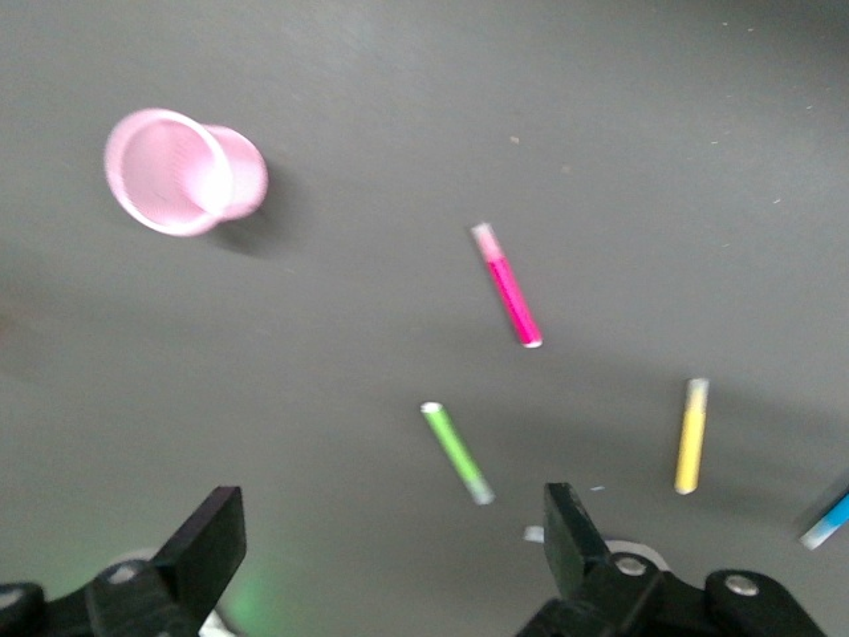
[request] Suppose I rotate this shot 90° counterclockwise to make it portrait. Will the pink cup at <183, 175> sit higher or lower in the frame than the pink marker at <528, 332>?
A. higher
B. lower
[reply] B.
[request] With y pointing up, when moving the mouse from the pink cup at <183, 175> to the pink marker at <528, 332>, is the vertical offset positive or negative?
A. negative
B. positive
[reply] A.
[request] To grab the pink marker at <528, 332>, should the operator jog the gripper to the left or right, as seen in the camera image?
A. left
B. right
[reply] B.
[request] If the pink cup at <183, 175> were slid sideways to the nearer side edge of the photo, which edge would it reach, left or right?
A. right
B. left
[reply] B.
